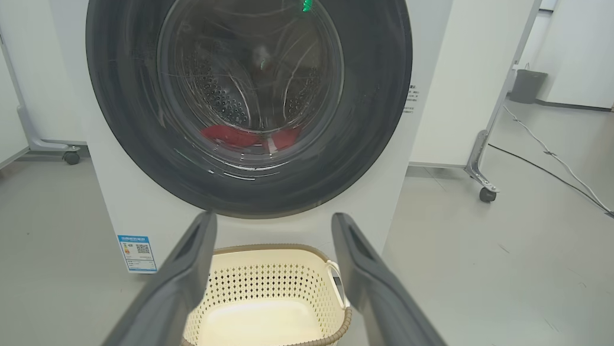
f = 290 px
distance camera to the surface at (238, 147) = 563 millimeters
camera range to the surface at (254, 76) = 524 millimeters
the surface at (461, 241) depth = 946 millimeters
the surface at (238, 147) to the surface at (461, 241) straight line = 779 millimeters
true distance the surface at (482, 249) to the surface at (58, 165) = 1645 millimeters
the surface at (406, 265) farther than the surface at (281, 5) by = 360 millimeters
